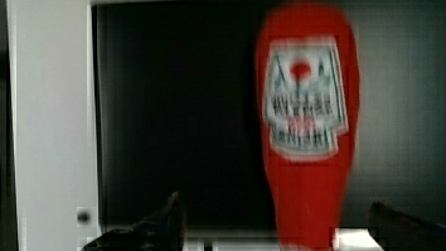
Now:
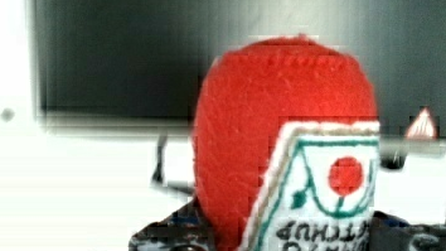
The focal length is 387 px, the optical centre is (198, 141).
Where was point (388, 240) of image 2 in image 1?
on the gripper
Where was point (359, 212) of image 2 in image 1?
moved
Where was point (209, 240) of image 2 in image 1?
on the gripper
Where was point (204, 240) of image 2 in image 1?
on the gripper
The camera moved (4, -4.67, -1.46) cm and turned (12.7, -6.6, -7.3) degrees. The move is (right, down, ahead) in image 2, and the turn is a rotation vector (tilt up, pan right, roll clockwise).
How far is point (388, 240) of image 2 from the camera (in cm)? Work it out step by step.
In image 1: it moves with the camera, so can't triangulate
Depth by eye ≈ 13.1 cm
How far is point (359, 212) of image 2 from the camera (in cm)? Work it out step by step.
In image 1: it moved, so can't triangulate
Depth by eye ≈ 15.5 cm
